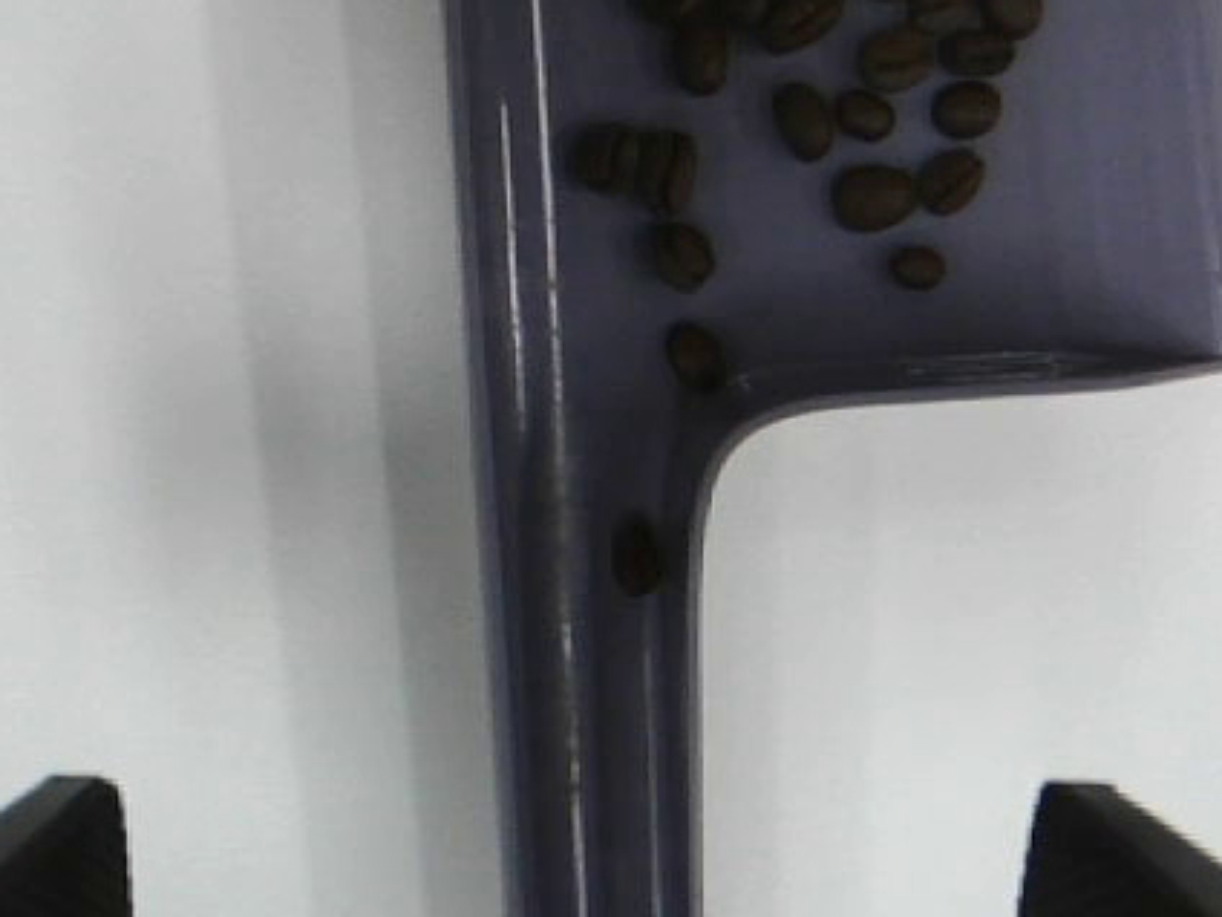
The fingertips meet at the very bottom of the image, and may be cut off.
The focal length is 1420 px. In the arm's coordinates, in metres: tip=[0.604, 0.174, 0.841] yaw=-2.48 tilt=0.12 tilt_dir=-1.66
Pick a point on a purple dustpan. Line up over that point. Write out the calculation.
Purple dustpan: pixel (1102, 252)
Where the gripper would land: (514, 524)
Offset right in the picture ≈ 0.094 m
Offset up in the picture ≈ 0.042 m
Picture right, in the arm's axes = (cos(yaw), sin(yaw)) = (cos(-2.48), sin(-2.48)) = (-0.789, -0.614)
Picture up, in the arm's axes = (-sin(yaw), cos(yaw)) = (0.614, -0.789)
Move = offset right × picture right + offset up × picture up = 0.094 × (-0.789, -0.614) + 0.042 × (0.614, -0.789) = (-0.048, -0.091) m
Target = tip + move = (0.604, 0.174) + (-0.048, -0.091) = (0.556, 0.083) m
Length of the move = √((-0.048)² + (-0.091)²) = 0.103 m
Already lined up (within 0.02 m)? 0.103 ≥ 0.02, so no
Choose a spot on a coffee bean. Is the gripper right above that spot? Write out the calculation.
Coffee bean: pixel (871, 197)
Where the gripper would land: (514, 524)
Offset right in the picture ≈ 0.055 m
Offset up in the picture ≈ 0.051 m
Picture right, in the arm's axes = (cos(yaw), sin(yaw)) = (cos(-2.48), sin(-2.48)) = (-0.789, -0.614)
Picture up, in the arm's axes = (-sin(yaw), cos(yaw)) = (0.614, -0.789)
Move = offset right × picture right + offset up × picture up = 0.055 × (-0.789, -0.614) + 0.051 × (0.614, -0.789) = (-0.012, -0.074) m
Target = tip + move = (0.604, 0.174) + (-0.012, -0.074) = (0.592, 0.100) m
Length of the move = √((-0.012)² + (-0.074)²) = 0.075 m
Lined up (within 0.02 m)? 0.075 ≥ 0.02, so no
